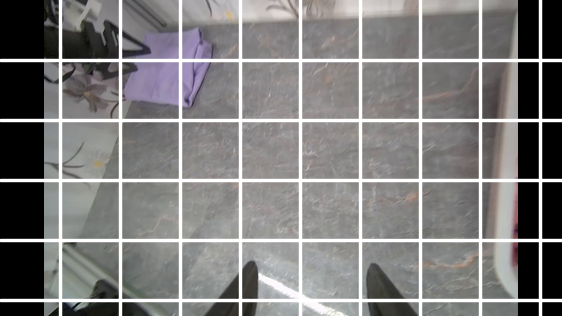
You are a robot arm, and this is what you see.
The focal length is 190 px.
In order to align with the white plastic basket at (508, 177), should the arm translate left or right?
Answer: right
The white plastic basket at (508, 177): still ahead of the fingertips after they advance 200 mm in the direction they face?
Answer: no
